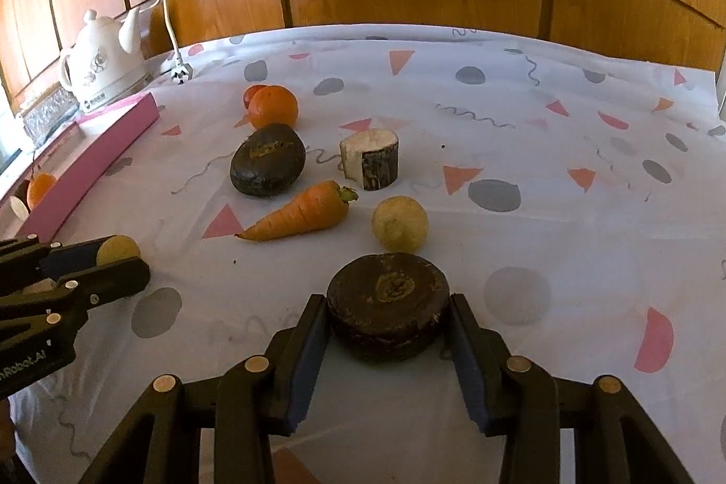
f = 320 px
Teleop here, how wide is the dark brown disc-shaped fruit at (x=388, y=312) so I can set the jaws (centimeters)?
3.9
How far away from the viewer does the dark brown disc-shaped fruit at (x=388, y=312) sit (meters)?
0.099
